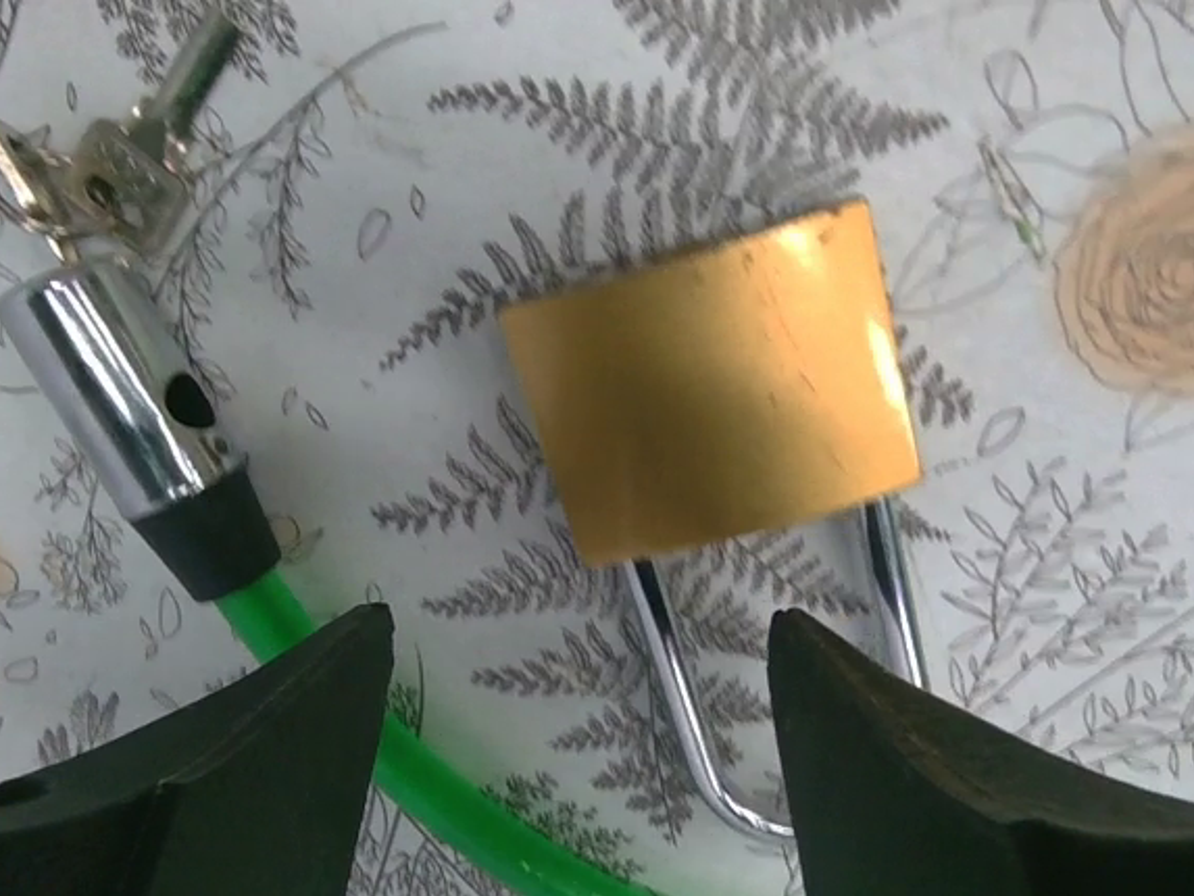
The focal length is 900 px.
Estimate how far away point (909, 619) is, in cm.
16.1
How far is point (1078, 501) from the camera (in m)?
0.151
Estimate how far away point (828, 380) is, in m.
0.132
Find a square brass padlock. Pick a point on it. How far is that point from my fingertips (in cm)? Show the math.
Where the fingertips would meet: at (580, 622), depth: about 14.9 cm
Square brass padlock: at (713, 376), depth: about 13.3 cm
Forward = object depth - fingertip depth = 13.3 - 14.9 = -1.6 cm
Right of the fingertips: about 2.0 cm
Down from the fingertips: about -3.9 cm
Distance = sqrt(forward^2 + right^2 + down^2) = sqrt((-1.6)^2 + 2.0^2 + (-3.9)^2) = 4.7 cm
